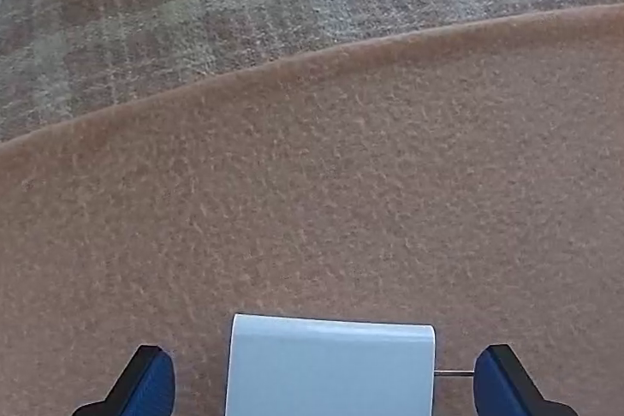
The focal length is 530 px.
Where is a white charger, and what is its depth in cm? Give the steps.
Location: (341, 396)
Endpoints: (227, 388), (432, 401)
Span in the image = sqrt((432 - 227)**2 + (401 - 388)**2) = 205 px
Actual span ~ 4.5 cm
Depth = focal length * actual span / span in the image = 530 * 4.5 / 205 = 11.6 cm
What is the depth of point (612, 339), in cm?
14.0
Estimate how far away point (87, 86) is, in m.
0.152
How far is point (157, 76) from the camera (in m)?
0.155
